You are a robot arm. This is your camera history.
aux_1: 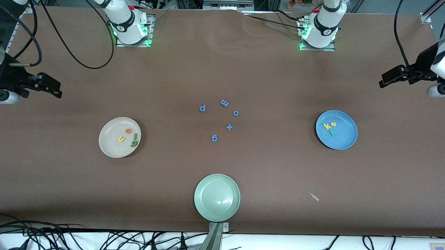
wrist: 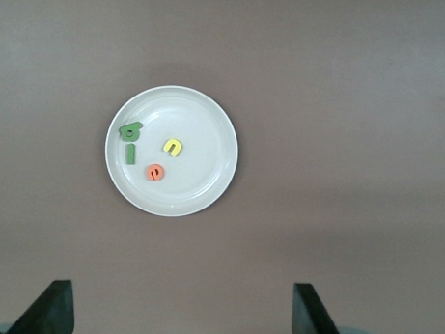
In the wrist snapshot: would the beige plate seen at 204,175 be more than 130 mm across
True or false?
true

